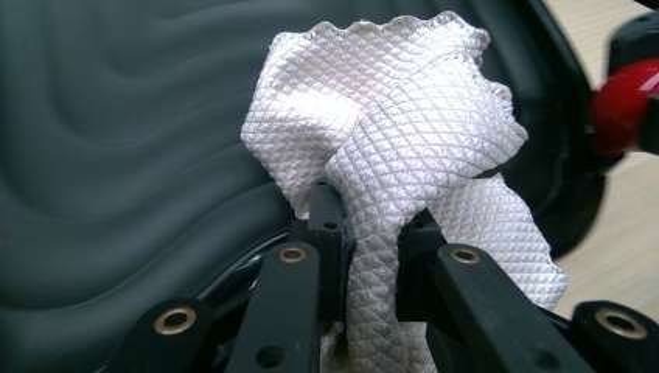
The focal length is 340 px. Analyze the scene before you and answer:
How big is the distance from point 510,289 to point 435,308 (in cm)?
1.8

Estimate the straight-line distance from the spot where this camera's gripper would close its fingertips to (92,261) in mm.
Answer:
141

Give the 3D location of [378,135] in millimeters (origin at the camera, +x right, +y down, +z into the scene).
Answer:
(13, -13, 87)

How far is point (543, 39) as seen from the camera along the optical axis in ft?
0.54

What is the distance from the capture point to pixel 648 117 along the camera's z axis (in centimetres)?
10.6

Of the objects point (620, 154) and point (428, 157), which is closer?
point (428, 157)

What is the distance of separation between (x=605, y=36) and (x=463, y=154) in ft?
1.52

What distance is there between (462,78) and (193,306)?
8.3cm

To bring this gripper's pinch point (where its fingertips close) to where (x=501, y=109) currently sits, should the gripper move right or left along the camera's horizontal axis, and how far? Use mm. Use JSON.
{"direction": "right", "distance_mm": 36}

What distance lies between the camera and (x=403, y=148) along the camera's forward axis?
8.4 centimetres

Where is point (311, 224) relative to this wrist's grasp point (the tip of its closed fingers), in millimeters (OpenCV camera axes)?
(-14, 2, -31)

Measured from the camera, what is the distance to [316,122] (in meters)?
0.10

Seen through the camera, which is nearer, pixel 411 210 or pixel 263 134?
pixel 411 210

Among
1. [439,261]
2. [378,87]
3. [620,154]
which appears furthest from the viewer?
[620,154]

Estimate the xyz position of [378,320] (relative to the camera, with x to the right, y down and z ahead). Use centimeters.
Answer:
(1.2, 3.2, 8.1)

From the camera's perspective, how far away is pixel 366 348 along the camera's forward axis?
82 mm

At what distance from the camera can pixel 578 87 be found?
156mm

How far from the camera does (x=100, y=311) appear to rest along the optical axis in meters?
0.16

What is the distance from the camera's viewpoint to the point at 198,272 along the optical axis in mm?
171

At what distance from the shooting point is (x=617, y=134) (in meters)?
0.12

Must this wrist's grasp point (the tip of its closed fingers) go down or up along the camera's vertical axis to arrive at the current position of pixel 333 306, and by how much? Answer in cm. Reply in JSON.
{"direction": "down", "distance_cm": 2.2}

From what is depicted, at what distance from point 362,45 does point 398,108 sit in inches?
1.02

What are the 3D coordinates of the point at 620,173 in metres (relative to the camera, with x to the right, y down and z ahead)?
(0.242, -0.011, 0.277)

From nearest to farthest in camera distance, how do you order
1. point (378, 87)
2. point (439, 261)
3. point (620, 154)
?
point (439, 261)
point (378, 87)
point (620, 154)

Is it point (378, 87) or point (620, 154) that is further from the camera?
point (620, 154)

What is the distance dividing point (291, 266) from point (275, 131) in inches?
2.04

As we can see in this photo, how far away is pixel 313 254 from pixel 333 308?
18 mm
